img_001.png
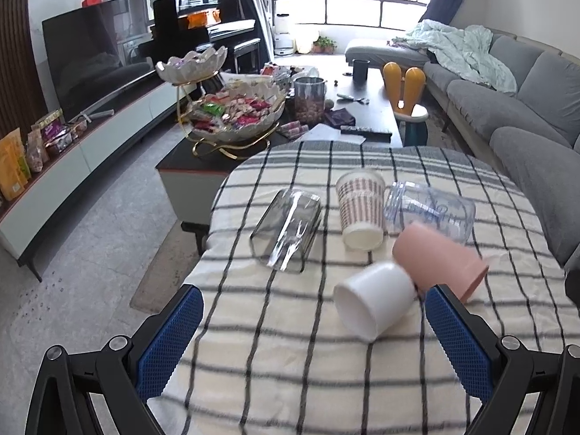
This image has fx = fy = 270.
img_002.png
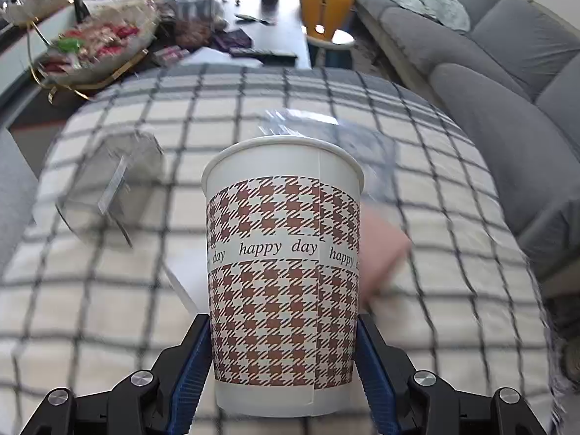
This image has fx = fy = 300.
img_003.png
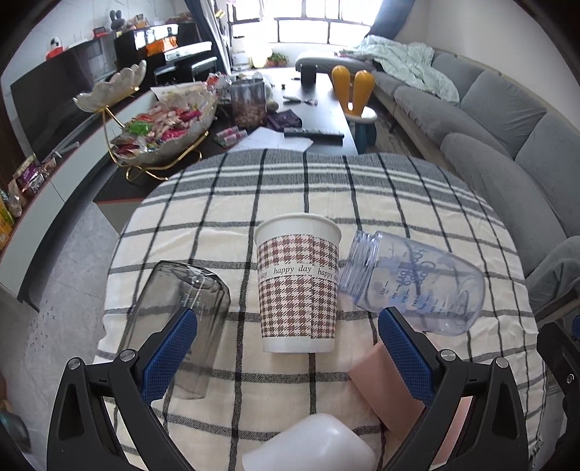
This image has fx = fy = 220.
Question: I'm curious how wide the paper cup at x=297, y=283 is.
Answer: about 56 millimetres

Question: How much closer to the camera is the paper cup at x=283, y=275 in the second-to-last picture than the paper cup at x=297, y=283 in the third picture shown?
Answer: 48 millimetres

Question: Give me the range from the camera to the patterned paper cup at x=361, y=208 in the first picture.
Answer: about 332 millimetres

